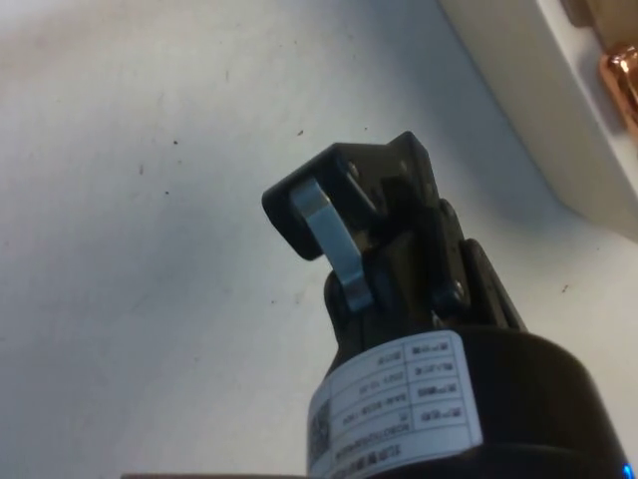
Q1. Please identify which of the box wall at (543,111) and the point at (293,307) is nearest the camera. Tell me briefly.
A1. The box wall at (543,111) is closest.

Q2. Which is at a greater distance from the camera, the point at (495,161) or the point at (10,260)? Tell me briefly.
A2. I think the point at (495,161).

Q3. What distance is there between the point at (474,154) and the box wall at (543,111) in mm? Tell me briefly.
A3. Around 79mm, point to point.

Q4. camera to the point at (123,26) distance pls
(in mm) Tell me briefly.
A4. It's roughly 321mm from the lens.

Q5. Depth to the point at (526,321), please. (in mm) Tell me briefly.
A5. Close to 451mm.

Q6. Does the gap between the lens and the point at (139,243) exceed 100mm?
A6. yes

